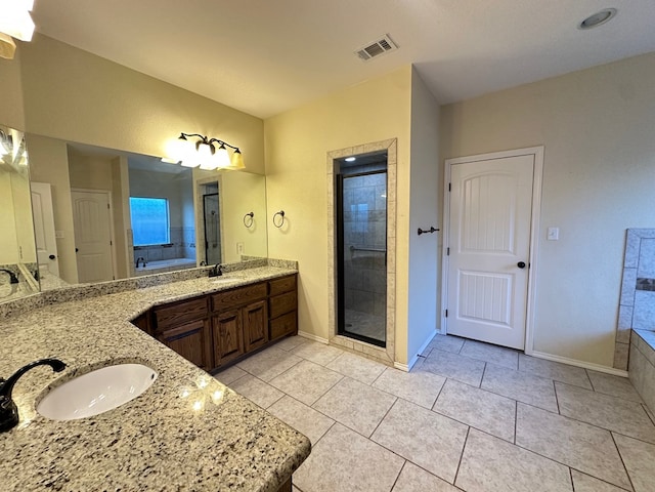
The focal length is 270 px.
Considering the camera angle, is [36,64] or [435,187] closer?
[36,64]

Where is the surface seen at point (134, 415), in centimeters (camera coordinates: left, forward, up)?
(56, 78, -49)

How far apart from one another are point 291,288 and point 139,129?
6.88 ft

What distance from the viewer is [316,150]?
2.92 metres

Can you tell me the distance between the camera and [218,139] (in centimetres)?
288

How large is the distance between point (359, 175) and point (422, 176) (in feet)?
2.09

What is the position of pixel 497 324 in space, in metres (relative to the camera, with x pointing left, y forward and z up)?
(-1.85, 2.93, -0.85)

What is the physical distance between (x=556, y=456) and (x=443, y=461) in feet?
2.19

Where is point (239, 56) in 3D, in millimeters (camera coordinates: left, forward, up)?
(683, 2102, 1473)

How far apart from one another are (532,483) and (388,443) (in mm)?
752

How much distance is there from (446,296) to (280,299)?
196 centimetres

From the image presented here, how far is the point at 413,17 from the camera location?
1741mm

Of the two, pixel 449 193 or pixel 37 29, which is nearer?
pixel 37 29

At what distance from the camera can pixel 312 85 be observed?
8.44ft

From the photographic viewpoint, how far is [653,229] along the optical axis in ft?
7.18

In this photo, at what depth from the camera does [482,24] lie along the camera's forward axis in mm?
1805

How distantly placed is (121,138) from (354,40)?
78.9 inches

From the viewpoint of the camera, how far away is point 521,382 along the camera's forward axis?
2.29 m

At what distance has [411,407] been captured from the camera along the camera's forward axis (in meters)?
2.01

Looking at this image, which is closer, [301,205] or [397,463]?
[397,463]

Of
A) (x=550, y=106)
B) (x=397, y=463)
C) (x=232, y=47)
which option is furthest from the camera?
(x=550, y=106)

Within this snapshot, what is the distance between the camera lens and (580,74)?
236 centimetres

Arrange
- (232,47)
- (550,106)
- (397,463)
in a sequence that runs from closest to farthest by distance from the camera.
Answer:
1. (397,463)
2. (232,47)
3. (550,106)
